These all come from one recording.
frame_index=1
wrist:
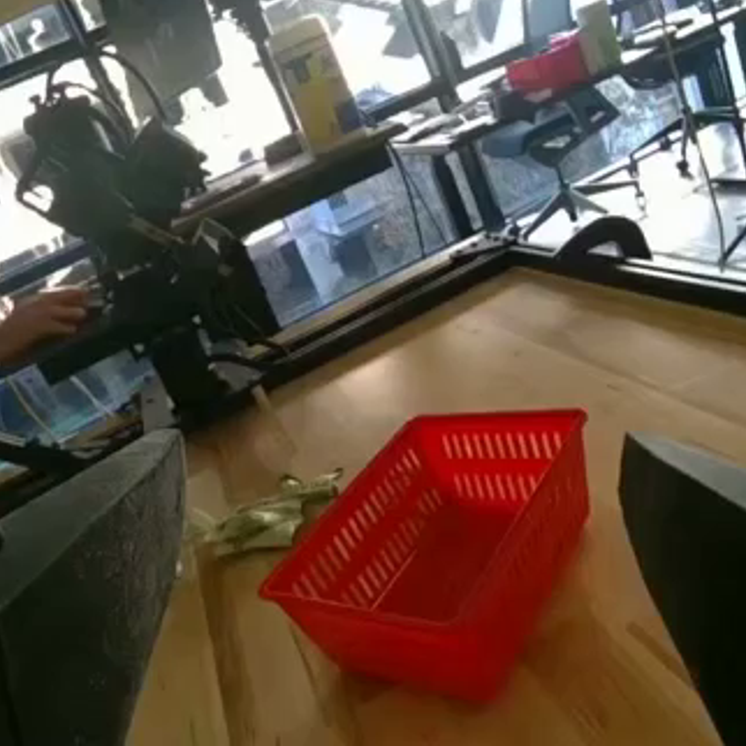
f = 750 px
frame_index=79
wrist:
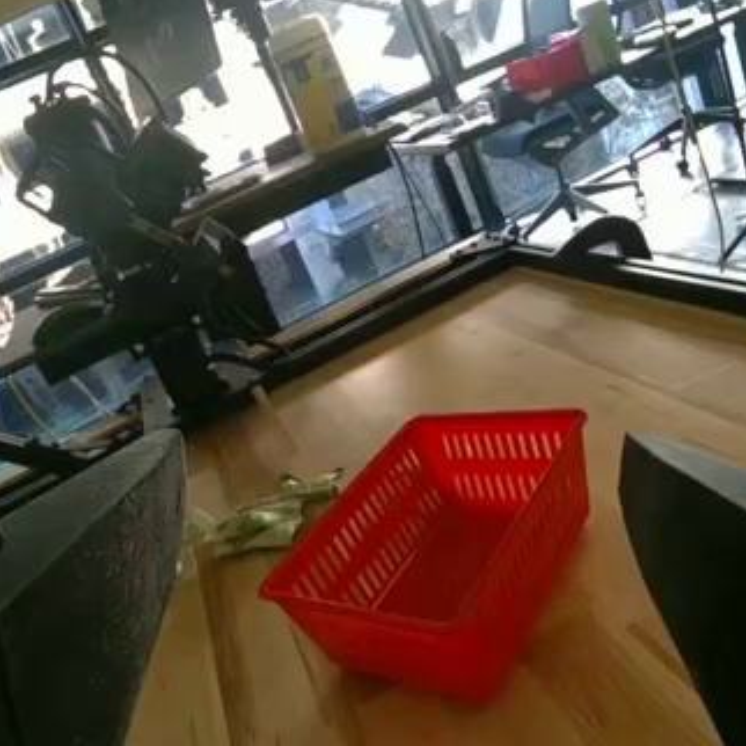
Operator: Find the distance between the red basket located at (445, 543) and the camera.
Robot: 16.2 inches.
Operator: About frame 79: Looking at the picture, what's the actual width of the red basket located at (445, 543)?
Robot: 6.5 inches.
